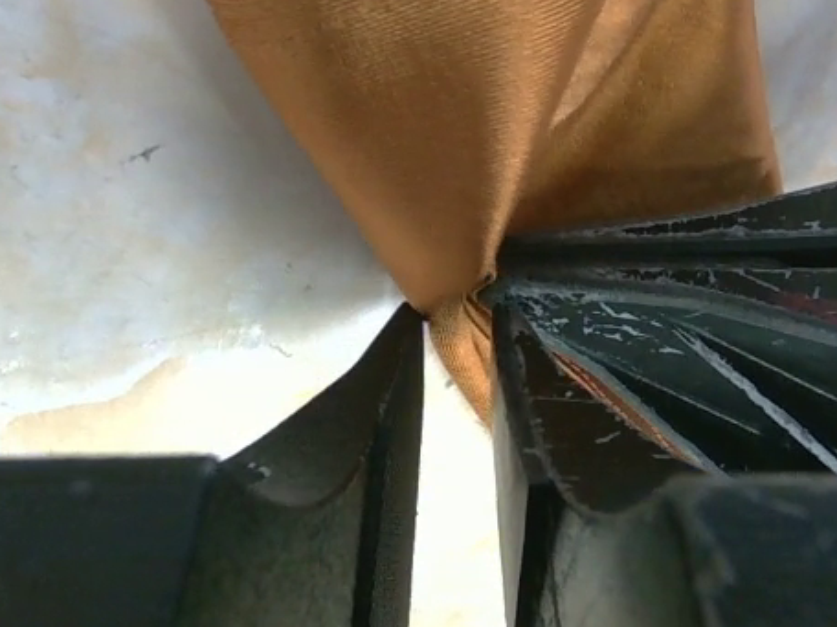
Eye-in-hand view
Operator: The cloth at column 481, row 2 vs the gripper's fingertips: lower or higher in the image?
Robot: higher
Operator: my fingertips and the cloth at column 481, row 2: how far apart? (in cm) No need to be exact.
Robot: 7
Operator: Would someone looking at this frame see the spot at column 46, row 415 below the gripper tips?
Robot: yes
